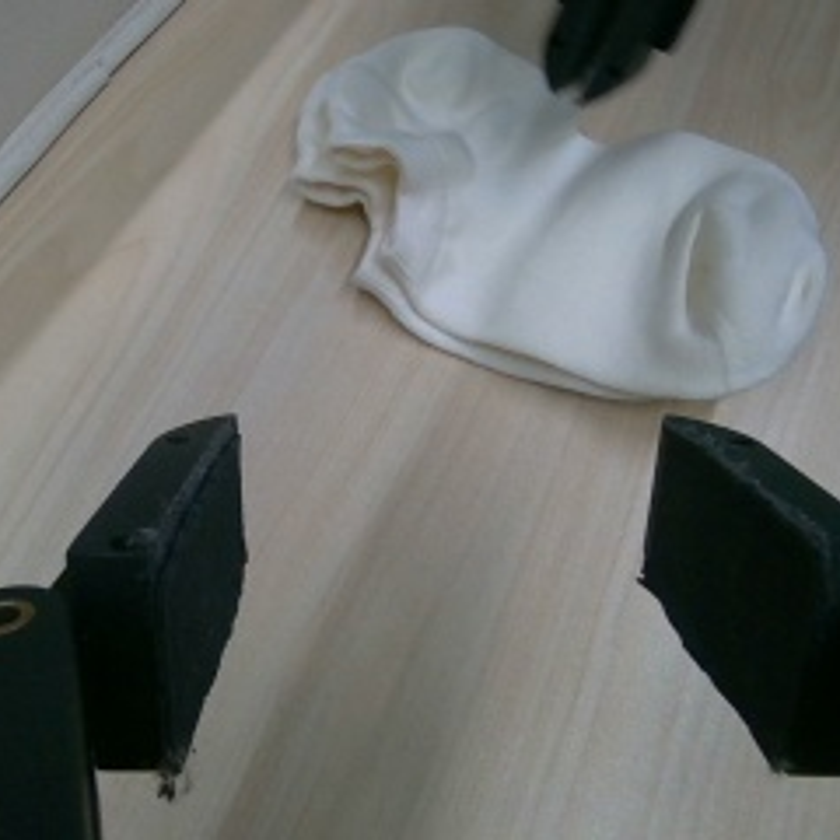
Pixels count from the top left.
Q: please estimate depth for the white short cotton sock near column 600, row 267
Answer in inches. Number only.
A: 8.5
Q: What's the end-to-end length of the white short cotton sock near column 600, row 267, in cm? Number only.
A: 15.7
